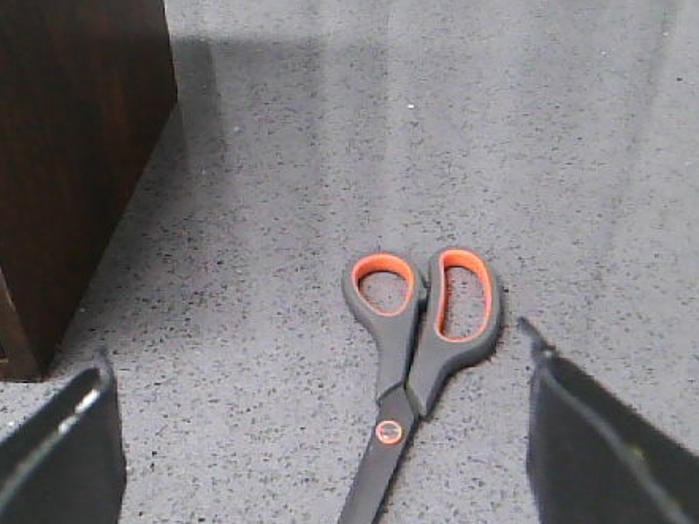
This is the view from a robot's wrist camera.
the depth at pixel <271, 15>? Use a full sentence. In camera coordinates, pixel <271, 15> has a depth of 62.7 centimeters.
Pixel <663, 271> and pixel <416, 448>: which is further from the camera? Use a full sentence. Between pixel <663, 271> and pixel <416, 448>, the one lying at greater depth is pixel <663, 271>.
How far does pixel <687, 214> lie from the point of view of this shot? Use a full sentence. From the lens, pixel <687, 214> is about 43.6 centimeters away.
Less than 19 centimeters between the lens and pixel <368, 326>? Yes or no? No.
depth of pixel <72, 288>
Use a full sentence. The photo places pixel <72, 288> at a depth of 37.1 centimeters.
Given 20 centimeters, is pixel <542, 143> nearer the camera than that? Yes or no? No.
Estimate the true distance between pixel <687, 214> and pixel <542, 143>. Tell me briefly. Straight-line distance, pixel <687, 214> to pixel <542, 143>: 9.6 centimeters.
